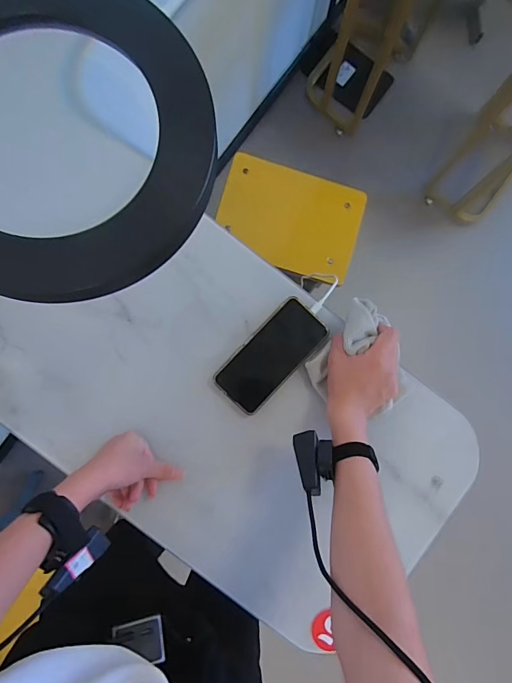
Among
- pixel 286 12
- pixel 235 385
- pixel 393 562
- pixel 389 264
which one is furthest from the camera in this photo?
pixel 389 264

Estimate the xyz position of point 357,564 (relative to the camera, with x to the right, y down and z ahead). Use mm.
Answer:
(97, 212, 363)

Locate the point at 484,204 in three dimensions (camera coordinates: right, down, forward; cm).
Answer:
(84.6, -50.2, 148.2)

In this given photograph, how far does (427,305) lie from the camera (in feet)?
6.360

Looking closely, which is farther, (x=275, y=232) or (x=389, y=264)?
(x=389, y=264)

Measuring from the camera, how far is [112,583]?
582 millimetres

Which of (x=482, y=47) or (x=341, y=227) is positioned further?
(x=482, y=47)

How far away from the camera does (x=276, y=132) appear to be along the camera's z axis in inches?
61.38

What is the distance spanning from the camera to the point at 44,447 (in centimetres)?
56.3

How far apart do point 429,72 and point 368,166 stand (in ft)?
1.362

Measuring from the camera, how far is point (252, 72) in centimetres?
126.5

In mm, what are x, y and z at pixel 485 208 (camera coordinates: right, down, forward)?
(860, -493, 1500)

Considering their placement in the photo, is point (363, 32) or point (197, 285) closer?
point (197, 285)

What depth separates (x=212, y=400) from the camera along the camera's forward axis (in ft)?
1.875

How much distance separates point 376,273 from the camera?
198.4 cm

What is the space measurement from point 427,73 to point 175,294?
1.669 metres

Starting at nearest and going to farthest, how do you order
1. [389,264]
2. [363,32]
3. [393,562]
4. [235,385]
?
[393,562]
[235,385]
[363,32]
[389,264]

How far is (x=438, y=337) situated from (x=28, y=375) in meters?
1.899

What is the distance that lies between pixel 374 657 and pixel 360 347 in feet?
1.101

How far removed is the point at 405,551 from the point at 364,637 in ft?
0.927

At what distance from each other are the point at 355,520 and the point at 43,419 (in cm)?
43.8

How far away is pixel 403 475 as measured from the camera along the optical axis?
563 mm

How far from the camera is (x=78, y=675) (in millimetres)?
324
